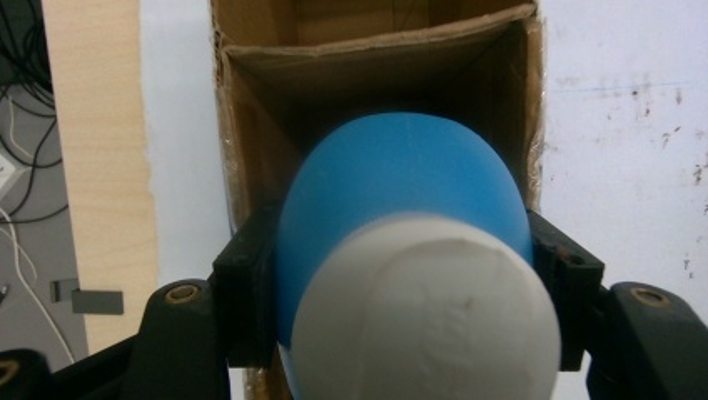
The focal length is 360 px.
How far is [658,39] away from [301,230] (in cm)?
32.2

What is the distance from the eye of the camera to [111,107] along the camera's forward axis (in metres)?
0.284

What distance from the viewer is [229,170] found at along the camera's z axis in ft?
0.368

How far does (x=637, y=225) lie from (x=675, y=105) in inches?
3.63

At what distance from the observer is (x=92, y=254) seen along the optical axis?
0.296m

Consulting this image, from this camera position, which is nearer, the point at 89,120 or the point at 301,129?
the point at 301,129

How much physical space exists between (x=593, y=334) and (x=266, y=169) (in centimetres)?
11.4

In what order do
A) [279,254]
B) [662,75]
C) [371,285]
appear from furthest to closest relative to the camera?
[662,75] → [279,254] → [371,285]

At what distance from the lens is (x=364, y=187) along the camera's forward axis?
0.072 metres

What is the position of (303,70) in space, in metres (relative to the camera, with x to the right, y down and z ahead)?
(-0.018, -0.046, 0.129)

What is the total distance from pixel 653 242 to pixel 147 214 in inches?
15.64

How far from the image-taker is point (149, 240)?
0.294 meters

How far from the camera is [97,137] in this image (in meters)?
0.287

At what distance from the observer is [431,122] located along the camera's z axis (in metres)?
0.081

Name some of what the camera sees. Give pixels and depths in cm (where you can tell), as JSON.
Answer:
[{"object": "blue bottle", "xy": [401, 200]}, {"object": "white cap", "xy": [426, 312], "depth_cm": 5.5}]

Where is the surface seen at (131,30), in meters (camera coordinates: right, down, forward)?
(-0.172, -0.131, 0.278)

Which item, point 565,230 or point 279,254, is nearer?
point 279,254

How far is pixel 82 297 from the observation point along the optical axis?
0.976 ft
